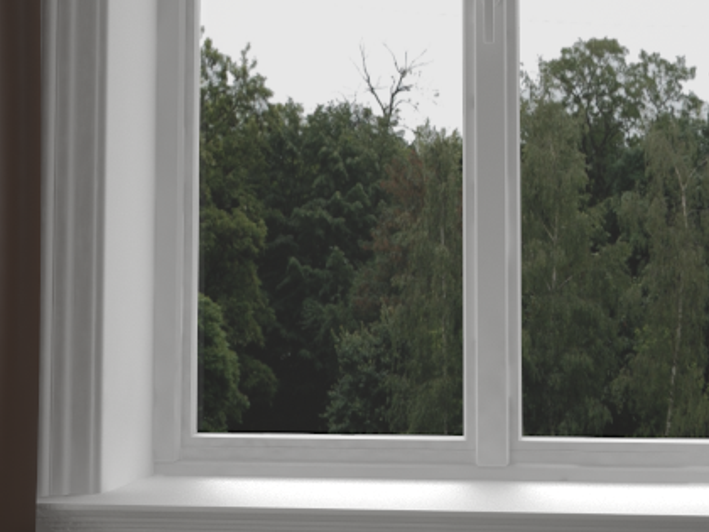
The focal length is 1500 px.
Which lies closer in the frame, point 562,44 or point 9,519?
point 9,519

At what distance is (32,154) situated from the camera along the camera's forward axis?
2068mm

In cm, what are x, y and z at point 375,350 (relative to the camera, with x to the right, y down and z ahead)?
(3, 14, 247)

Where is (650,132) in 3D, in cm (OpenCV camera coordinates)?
(48, -22, 242)

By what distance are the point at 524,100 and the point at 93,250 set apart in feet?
2.47

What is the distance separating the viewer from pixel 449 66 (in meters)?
2.47

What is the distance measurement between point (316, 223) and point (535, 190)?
0.37 metres

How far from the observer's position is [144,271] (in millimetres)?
2415

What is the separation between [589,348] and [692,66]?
0.49 m

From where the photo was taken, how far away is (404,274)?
2468 millimetres

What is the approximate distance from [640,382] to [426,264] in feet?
1.29

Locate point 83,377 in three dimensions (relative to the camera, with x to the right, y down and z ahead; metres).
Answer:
(-0.39, 0.16, 2.19)

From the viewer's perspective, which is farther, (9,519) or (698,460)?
(698,460)

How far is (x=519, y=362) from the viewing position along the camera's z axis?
2422 millimetres

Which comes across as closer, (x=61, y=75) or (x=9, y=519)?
(x=9, y=519)

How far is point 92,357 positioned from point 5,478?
9.4 inches

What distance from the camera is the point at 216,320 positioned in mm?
2506

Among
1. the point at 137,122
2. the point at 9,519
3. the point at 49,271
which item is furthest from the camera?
the point at 137,122

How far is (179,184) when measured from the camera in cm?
249

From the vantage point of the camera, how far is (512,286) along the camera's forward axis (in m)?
2.43

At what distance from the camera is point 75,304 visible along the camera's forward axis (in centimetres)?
219

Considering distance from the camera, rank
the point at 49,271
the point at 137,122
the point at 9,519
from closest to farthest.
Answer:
the point at 9,519
the point at 49,271
the point at 137,122

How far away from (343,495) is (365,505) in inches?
4.9
